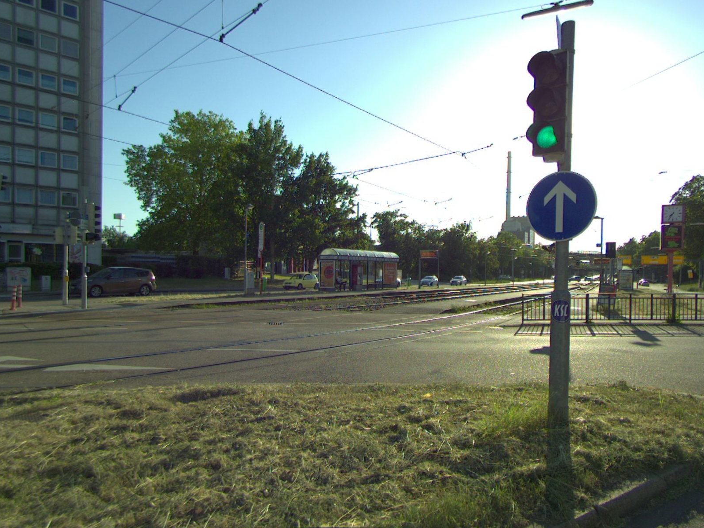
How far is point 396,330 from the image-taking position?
1147 centimetres

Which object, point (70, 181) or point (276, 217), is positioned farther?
point (276, 217)

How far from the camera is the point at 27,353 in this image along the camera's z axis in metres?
7.47

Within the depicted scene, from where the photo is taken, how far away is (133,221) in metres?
46.8

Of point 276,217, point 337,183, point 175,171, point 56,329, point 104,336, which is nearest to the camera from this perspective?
point 104,336

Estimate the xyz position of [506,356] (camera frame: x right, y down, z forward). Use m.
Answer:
(2.81, 1.63, 8.02)

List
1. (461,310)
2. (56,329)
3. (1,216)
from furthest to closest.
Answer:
(1,216) → (461,310) → (56,329)

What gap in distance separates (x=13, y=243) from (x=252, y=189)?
19.7 metres

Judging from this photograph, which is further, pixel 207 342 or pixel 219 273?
pixel 219 273

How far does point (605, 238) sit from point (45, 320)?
2138 centimetres

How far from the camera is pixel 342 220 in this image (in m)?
51.2

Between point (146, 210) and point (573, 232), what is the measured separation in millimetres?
49315

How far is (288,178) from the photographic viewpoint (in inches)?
1808

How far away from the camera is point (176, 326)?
11199 millimetres

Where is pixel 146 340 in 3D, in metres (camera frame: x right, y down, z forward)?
(-4.36, 1.56, 9.01)

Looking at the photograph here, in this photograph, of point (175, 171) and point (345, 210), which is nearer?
point (175, 171)

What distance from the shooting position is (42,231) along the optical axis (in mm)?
33175

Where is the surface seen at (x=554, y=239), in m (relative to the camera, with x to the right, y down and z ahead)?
(1.79, -0.21, 3.92)

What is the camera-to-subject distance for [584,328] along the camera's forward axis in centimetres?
1250

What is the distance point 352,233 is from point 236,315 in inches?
1396

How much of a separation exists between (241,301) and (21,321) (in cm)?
893

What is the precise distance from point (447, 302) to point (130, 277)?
18077 millimetres

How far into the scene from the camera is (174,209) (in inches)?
2103
